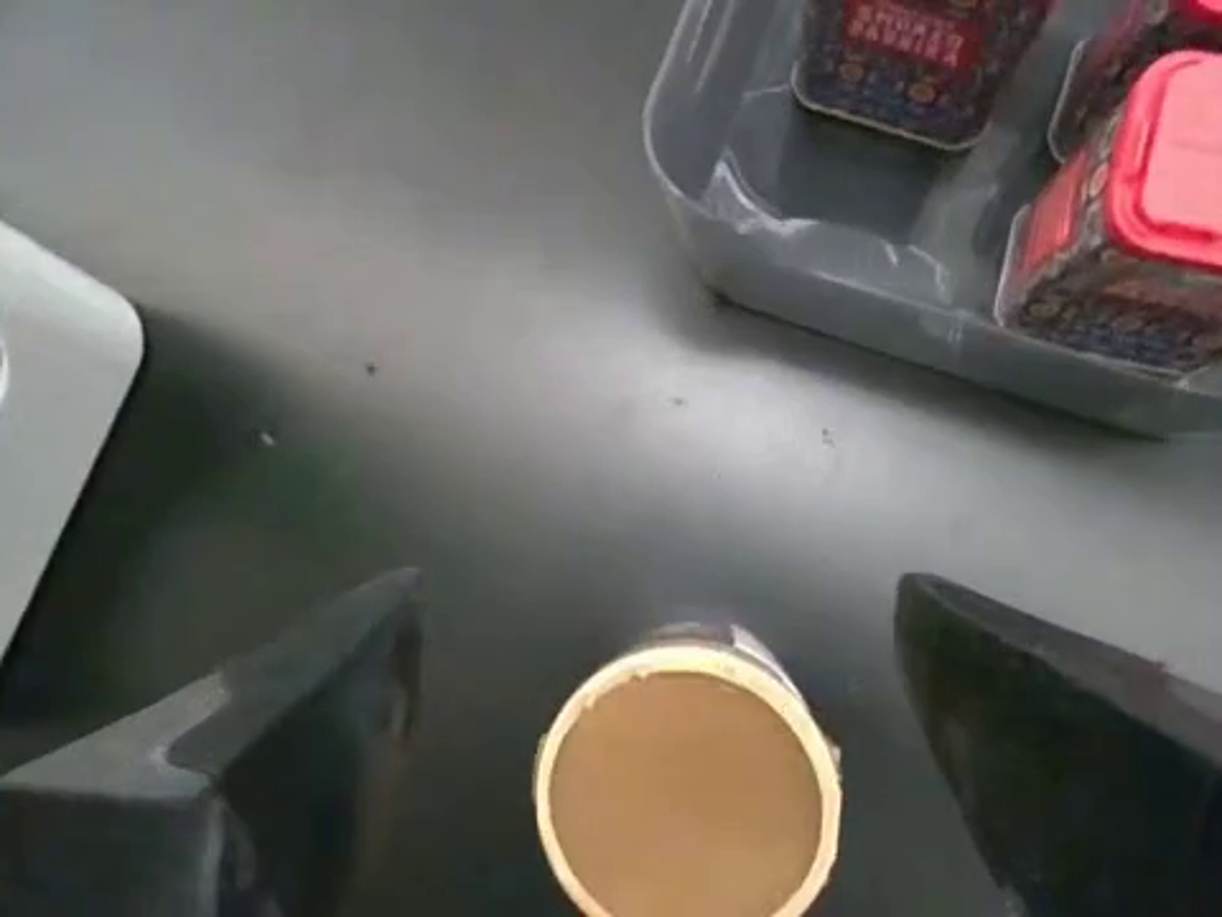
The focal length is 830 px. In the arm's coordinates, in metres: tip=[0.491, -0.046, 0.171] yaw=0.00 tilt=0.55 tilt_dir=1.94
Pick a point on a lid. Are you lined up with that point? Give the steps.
Lid: pixel (686, 783)
Where the gripper would land: (732, 600)
Gap right in the image ≈ -0.003 m
Gap up in the image ≈ -0.033 m
Image right, in the arm's axes = (cos(yaw), sin(yaw)) = (cos(0.00), sin(0.00)) = (1.000, 0.000)
Image up, in the arm's axes = (-sin(yaw), cos(yaw)) = (0.000, 1.000)
Move = gap right × image right + gap up × image up = -0.003 × (1.000, 0.000) + (-0.033) × (0.000, 1.000) = (-0.003, -0.033) m
New position = tip + move = (0.491, -0.046) + (-0.003, -0.033) = (0.488, -0.079) m
Length of the move = √((-0.003)² + (-0.033)²) = 0.033 m
Lined up (within 0.02 m)? 0.033 ≥ 0.02, so no
